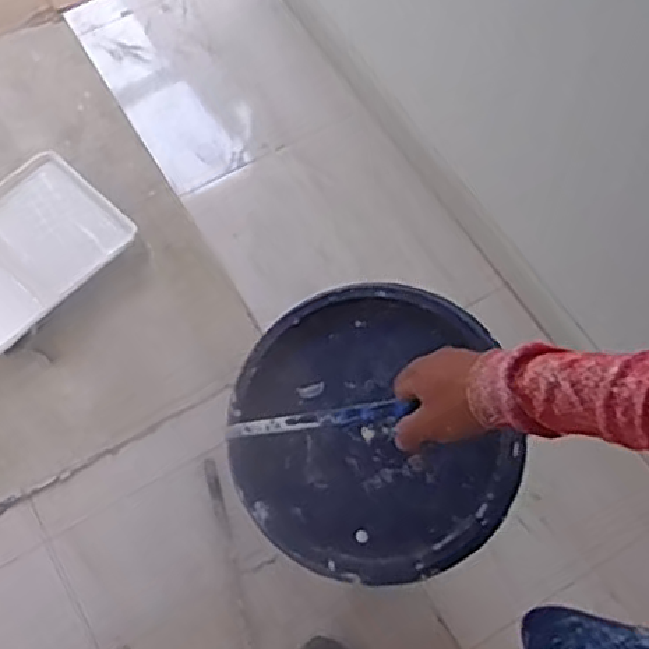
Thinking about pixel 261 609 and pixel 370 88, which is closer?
pixel 261 609

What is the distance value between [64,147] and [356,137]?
1.996 feet

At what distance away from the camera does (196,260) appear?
147.5 cm

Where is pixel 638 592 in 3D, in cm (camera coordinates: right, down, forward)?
(51.4, 44.2, 137.8)

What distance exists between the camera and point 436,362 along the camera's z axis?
2.050ft

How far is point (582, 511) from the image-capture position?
1397mm

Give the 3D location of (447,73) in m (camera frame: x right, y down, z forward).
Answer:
(0.224, -0.464, 1.481)

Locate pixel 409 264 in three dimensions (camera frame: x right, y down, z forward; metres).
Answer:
(0.166, -0.119, 1.591)

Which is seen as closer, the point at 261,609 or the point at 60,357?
the point at 261,609

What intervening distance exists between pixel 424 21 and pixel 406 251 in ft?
1.41

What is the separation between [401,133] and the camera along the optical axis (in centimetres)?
167.0

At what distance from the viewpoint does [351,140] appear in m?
1.62

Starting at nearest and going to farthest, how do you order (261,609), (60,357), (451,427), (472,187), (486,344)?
(451,427), (486,344), (261,609), (60,357), (472,187)

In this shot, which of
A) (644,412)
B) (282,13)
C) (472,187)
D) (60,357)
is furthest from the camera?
(282,13)

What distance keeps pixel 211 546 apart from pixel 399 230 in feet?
2.32

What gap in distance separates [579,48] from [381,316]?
2.026 feet

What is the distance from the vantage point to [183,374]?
55.41 inches

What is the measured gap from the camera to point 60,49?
5.621 feet

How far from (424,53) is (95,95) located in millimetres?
703

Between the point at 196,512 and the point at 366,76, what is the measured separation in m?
0.95

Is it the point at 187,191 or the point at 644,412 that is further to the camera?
the point at 187,191

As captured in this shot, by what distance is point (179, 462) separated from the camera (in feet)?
4.52

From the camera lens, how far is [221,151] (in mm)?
1633
